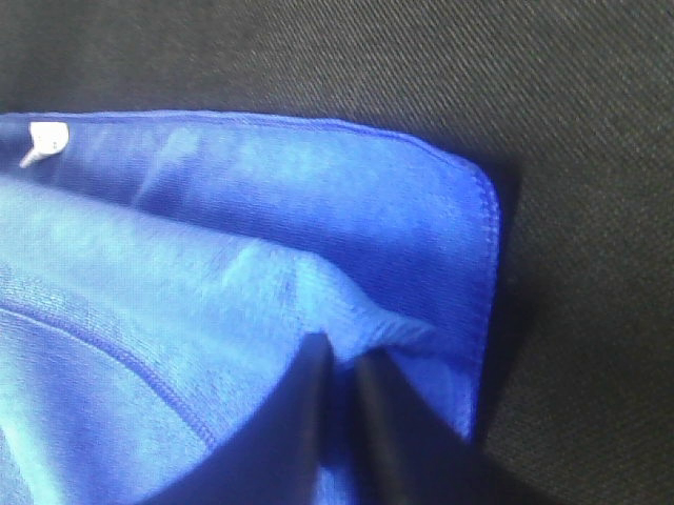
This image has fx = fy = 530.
Give an estimate of the distance between pixel (552,392) and pixel (252,477). Use inches. No need to be exact.
4 inches
Give an estimate of the distance between pixel (185,479) and pixel (506,298). Use inches. No need to be exact.
4 inches
Give an estimate of the distance between pixel (548,207) and pixel (567,448). Use inches. No need to be exact.
2 inches
Is distance camera to pixel (185,479) smaller than 1 inch?
no
Pixel (552,392) vs pixel (252,477), which is nearer the lens?
pixel (252,477)
